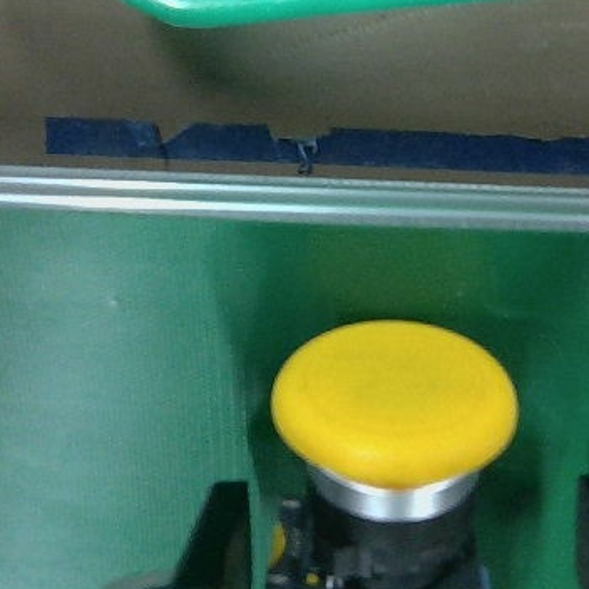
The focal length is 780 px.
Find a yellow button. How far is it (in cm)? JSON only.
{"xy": [385, 402], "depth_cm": 12.5}
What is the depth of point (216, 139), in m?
0.204
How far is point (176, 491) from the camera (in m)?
0.158
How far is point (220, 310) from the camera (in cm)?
14.6
